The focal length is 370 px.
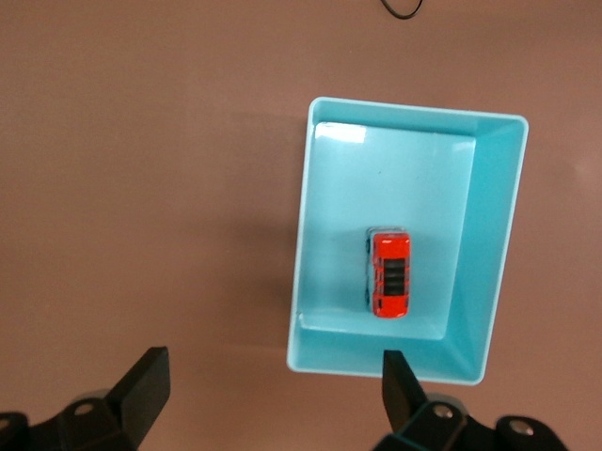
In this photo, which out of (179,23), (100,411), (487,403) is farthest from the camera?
(487,403)

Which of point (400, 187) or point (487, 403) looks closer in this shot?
point (400, 187)

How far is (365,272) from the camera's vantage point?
1.707 ft

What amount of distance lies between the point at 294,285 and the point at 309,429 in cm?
27.8

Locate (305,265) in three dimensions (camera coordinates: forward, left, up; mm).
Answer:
(519, -3, -55)

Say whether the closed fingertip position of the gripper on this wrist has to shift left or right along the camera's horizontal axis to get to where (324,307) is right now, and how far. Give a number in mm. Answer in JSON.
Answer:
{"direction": "right", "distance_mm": 41}

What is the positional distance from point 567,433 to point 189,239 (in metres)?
0.642

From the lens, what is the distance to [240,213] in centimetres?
50.8

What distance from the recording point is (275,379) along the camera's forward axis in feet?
1.780

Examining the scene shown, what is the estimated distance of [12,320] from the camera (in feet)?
1.744

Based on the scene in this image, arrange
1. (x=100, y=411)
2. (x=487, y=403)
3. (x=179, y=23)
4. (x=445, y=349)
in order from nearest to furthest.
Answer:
(x=100, y=411) < (x=179, y=23) < (x=445, y=349) < (x=487, y=403)

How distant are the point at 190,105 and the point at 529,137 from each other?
46.2 centimetres

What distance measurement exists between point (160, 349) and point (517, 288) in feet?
1.735

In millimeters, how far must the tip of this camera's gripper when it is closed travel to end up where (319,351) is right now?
328

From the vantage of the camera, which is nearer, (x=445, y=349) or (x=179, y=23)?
(x=179, y=23)

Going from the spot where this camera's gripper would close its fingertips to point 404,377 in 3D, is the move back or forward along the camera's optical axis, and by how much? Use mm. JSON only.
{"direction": "back", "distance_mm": 39}

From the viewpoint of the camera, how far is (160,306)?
52.8cm

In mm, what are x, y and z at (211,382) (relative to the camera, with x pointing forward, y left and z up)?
(544, 138, -235)

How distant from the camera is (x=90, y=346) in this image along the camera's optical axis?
53.7cm

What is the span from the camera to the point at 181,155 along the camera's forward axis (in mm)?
497

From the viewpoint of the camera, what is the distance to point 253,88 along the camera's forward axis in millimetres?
484

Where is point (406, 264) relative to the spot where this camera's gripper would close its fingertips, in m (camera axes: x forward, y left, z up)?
(0.297, -0.142, 0.012)

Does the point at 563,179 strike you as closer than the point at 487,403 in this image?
Yes

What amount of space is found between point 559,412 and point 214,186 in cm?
61.6

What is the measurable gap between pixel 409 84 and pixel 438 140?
0.279 ft

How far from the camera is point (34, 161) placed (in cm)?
49.8

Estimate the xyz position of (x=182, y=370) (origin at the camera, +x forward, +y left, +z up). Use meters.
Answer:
(0.542, 0.180, -0.215)
